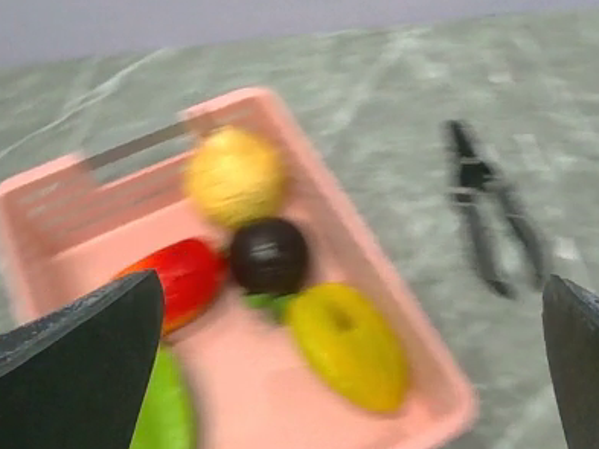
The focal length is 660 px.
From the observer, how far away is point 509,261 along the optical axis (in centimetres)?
50.0

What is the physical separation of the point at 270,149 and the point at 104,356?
38.8cm

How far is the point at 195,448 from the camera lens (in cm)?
44.4

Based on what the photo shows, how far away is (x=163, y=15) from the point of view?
63.2 centimetres

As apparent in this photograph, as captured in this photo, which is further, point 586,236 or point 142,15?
point 142,15

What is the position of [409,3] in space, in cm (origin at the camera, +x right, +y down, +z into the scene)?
(11.0, -22.0, 64.2)

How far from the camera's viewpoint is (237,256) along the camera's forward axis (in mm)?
460

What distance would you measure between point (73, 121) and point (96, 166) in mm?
154

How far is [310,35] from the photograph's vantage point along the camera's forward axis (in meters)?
0.657

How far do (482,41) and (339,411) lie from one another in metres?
0.394

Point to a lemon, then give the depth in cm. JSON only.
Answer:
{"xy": [235, 175], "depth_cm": 47.4}

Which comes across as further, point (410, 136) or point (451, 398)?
point (410, 136)

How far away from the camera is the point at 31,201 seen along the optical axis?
48.0 cm

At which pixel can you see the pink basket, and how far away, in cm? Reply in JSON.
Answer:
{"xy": [61, 209], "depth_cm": 50.0}

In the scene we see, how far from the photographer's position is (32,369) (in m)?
0.099

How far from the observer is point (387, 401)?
1.359ft

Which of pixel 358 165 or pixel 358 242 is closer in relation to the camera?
pixel 358 242

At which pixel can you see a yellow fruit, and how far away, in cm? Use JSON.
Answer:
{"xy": [348, 346], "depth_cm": 42.1}

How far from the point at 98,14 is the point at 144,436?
0.397 meters

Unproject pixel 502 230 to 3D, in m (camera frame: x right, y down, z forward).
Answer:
(0.164, 0.005, 0.515)
